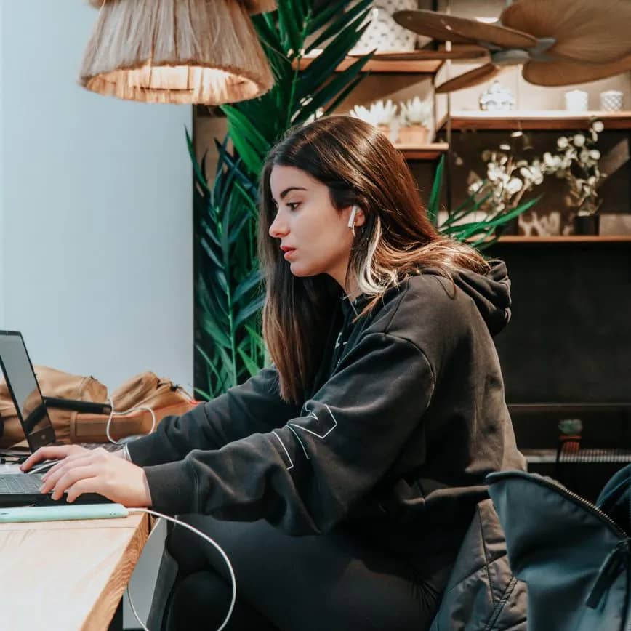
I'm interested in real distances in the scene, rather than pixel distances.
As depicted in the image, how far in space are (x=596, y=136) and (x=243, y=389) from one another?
135 inches

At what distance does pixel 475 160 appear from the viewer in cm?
479

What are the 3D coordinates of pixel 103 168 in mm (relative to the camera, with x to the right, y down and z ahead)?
(-816, -567, 3426)

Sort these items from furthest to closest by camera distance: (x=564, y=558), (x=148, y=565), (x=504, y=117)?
(x=504, y=117)
(x=148, y=565)
(x=564, y=558)

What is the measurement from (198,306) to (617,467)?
91.5 inches

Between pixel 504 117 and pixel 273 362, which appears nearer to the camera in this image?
pixel 273 362

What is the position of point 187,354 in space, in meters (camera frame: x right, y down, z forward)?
(-0.50, 0.15, 3.45)

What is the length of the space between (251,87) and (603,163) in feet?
11.0

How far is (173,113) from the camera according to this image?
11.3 ft

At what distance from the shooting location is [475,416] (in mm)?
1330

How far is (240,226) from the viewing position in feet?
9.95

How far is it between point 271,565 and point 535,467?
351 cm

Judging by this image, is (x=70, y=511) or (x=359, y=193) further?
(x=359, y=193)

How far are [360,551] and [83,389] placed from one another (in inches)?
47.7

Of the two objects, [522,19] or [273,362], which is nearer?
[273,362]

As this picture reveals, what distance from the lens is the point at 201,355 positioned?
3496mm

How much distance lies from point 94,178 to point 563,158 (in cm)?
251

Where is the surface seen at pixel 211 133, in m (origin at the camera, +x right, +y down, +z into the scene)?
(-0.48, -0.84, 4.10)

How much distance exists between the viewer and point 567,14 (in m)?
2.94

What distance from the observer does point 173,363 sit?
3441mm

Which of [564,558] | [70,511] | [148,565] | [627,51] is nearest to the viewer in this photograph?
[564,558]

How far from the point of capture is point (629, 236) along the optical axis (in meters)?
4.60

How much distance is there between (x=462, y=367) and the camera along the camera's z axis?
1329 mm
